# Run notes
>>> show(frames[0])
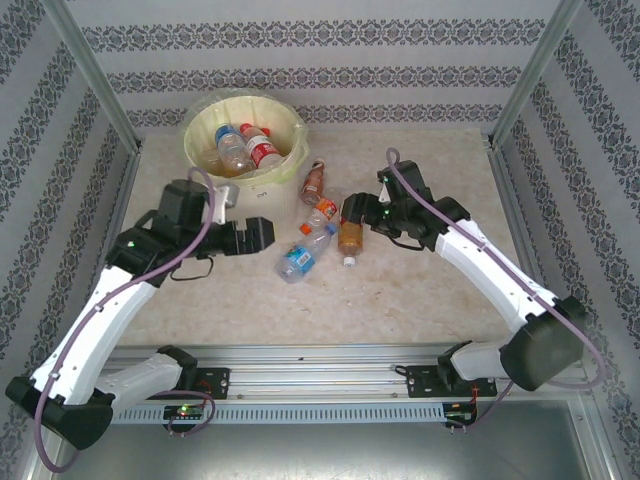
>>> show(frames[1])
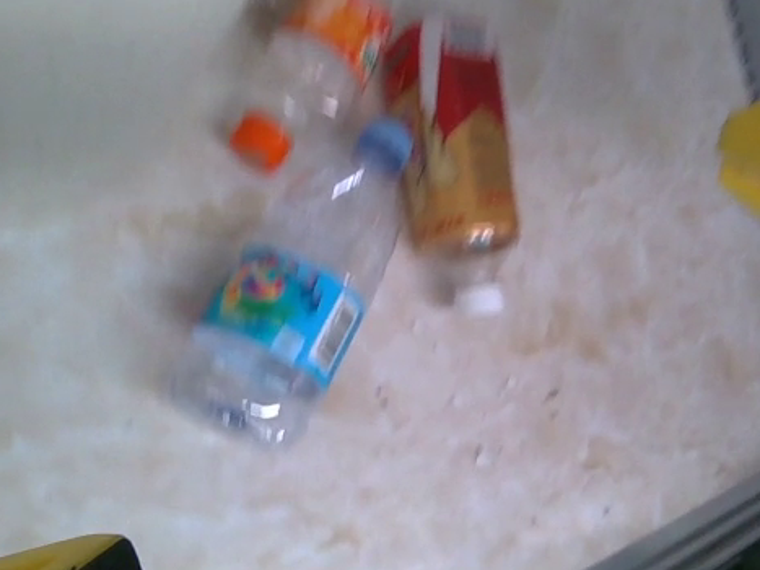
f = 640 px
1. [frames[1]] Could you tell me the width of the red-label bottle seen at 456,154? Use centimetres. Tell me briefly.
About 5.9 cm across.
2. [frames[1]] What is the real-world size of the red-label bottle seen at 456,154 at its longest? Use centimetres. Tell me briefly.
Somewhere around 14.1 cm.
